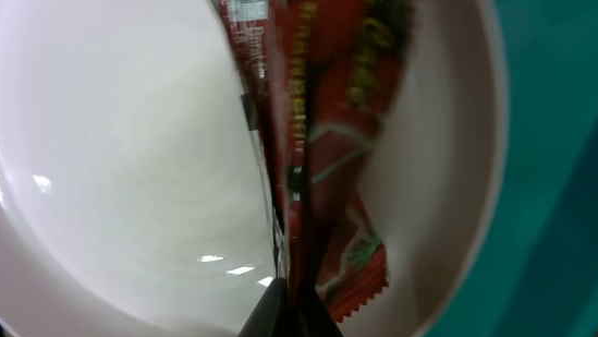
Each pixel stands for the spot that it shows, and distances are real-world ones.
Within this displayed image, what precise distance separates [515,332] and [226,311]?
0.299 feet

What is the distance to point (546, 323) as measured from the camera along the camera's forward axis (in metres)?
0.102

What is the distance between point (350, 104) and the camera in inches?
3.78

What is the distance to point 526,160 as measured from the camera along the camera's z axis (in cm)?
9.8

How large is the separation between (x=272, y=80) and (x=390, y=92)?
0.033 m

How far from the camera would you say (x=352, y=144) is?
100 millimetres

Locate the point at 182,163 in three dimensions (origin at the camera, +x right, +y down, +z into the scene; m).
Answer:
(-0.037, -0.002, 0.111)

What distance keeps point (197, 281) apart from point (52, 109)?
7.4 centimetres

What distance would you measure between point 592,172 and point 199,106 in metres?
0.110

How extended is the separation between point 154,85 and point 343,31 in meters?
0.059

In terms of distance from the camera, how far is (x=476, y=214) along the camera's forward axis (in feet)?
0.332

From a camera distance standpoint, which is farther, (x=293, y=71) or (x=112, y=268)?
(x=112, y=268)

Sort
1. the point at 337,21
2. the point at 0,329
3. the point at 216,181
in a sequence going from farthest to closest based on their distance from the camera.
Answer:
1. the point at 0,329
2. the point at 216,181
3. the point at 337,21

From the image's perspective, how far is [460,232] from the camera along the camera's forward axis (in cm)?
10.4

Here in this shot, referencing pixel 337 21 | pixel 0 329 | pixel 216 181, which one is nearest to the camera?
pixel 337 21

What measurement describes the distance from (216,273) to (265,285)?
0.056 feet

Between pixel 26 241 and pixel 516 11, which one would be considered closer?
pixel 516 11

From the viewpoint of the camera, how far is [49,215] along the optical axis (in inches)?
4.80

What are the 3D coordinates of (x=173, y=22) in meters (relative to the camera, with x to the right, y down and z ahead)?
(-0.036, -0.042, 0.101)

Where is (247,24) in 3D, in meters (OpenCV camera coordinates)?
(-0.014, -0.038, 0.093)

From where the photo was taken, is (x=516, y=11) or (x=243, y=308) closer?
(x=516, y=11)

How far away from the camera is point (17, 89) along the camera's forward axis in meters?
0.113

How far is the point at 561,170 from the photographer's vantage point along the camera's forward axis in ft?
0.319
